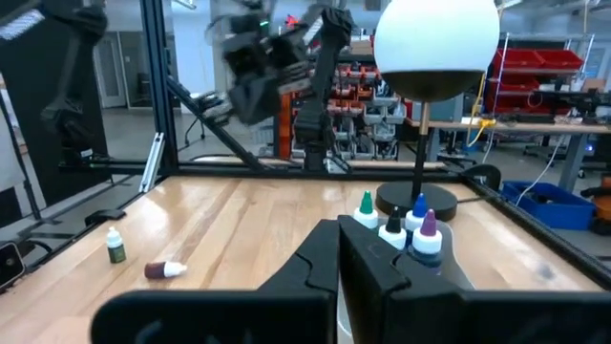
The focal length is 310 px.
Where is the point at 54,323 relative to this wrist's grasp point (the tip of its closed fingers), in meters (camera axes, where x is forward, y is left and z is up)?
(0.205, 0.269, -0.136)

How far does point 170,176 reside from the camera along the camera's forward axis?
742 mm

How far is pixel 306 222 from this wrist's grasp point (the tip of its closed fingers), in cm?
43.6

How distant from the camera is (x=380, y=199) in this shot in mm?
583

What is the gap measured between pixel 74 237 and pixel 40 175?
222.3cm

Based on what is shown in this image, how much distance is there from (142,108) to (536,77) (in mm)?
5396

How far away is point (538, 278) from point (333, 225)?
1.437ft

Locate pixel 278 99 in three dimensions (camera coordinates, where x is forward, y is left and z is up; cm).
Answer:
(45.1, 4.1, 10.6)

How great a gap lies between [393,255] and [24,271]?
0.488 m

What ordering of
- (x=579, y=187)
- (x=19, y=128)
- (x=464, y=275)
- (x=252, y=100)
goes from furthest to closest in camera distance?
(x=579, y=187) > (x=19, y=128) > (x=252, y=100) > (x=464, y=275)

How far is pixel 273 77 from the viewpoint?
17.32 inches

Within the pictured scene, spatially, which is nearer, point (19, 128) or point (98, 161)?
point (98, 161)

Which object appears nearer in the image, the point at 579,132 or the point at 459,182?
the point at 459,182

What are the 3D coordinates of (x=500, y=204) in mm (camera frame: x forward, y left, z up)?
(593, -376, -60)

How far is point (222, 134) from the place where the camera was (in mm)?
710

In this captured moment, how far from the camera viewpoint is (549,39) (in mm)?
3753

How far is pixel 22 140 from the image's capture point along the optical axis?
199.2 cm

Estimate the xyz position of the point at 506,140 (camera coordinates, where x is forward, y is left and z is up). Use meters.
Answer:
(4.053, -2.645, 0.423)

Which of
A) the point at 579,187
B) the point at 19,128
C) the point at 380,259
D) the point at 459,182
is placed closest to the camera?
the point at 380,259

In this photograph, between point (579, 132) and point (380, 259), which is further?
point (579, 132)

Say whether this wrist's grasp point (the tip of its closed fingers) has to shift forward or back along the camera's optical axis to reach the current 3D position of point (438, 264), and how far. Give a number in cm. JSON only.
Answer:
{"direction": "forward", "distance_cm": 19.5}

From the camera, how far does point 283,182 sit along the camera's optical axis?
2.378 ft

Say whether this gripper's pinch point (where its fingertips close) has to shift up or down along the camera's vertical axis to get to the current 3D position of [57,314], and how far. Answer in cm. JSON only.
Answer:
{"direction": "down", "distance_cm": 13.2}

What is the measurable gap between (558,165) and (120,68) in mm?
5824

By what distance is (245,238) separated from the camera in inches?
19.03

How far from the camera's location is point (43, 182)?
7.061 feet

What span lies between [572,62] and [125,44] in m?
5.775
